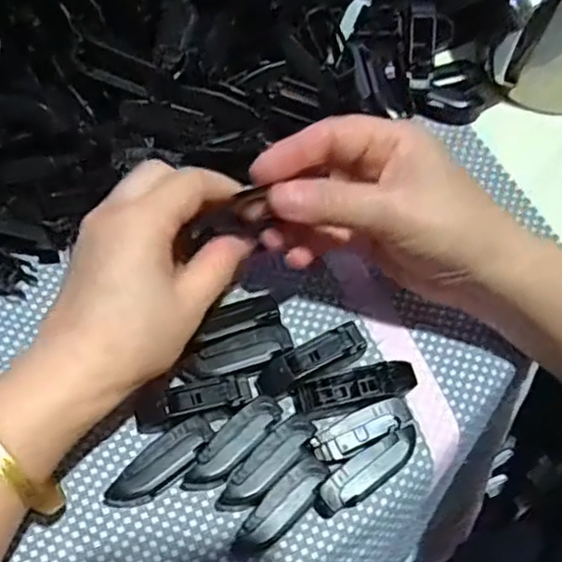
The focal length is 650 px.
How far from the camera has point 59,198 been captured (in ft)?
1.118

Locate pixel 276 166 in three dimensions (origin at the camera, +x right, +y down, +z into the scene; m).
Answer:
(-0.002, -0.048, 0.289)

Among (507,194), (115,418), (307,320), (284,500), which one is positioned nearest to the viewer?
(284,500)

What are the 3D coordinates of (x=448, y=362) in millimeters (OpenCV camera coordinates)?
(85, 42, 326)

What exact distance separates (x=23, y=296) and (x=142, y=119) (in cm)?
11.5

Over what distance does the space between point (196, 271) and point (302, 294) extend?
2.91 inches

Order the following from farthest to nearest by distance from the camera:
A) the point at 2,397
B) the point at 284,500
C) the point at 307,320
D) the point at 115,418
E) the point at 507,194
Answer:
1. the point at 507,194
2. the point at 307,320
3. the point at 115,418
4. the point at 284,500
5. the point at 2,397

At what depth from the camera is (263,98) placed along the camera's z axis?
368mm

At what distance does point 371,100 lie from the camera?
371 millimetres

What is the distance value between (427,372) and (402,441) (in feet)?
0.155

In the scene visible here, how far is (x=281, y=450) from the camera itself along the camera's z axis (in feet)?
0.942

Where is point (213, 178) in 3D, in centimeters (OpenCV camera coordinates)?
(-3.1, -4.5, 30.1)

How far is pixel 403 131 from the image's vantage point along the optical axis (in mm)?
296

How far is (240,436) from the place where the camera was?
0.291 meters

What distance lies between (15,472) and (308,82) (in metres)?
0.262

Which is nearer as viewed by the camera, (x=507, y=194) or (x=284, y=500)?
(x=284, y=500)

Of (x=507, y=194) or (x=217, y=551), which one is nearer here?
(x=217, y=551)

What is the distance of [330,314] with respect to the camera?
337 mm

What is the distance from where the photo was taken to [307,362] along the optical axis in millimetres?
310

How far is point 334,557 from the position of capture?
0.281m

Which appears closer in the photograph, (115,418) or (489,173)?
(115,418)

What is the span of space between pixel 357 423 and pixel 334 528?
0.049 m

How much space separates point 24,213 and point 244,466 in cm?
17.7
